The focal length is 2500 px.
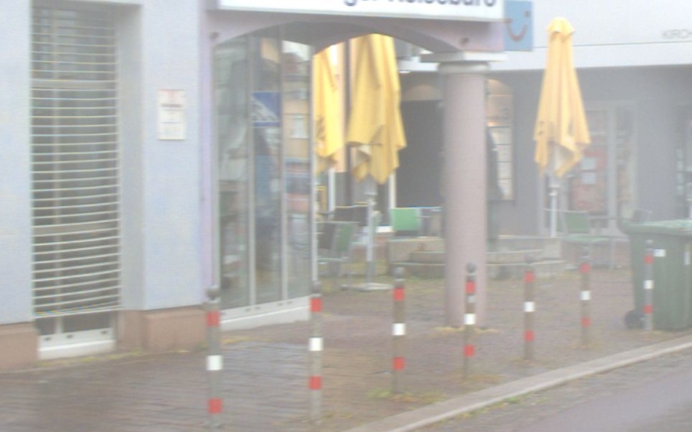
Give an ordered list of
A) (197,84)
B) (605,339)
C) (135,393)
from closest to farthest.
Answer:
(135,393), (197,84), (605,339)

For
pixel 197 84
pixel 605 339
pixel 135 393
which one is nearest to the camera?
pixel 135 393

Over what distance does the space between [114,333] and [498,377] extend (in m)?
3.41

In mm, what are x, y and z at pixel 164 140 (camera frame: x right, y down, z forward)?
(-1482, -609, 20347)

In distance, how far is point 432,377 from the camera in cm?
1856

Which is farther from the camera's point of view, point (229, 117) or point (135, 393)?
point (229, 117)

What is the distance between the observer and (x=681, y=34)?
141 ft

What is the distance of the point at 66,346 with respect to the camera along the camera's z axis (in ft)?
64.2

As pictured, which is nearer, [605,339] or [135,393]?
[135,393]

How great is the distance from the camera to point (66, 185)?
19839 mm

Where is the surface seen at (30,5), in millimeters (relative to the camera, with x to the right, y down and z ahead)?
(-2357, -1567, 18687)

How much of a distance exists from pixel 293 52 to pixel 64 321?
5.54 m

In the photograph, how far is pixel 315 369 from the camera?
18841mm

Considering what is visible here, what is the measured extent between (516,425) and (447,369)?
3.34m

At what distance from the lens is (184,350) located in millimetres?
20538

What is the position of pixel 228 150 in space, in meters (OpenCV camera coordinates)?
(-1.01, -0.56, 21.47)

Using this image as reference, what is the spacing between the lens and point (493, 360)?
19003 mm

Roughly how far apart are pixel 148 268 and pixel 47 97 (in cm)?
212

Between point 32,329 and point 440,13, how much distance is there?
5.96 meters

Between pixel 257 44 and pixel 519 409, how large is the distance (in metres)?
7.41

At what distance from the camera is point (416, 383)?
1741cm

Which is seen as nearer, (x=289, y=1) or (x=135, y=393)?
(x=135, y=393)

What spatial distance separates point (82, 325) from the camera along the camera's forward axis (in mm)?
19855
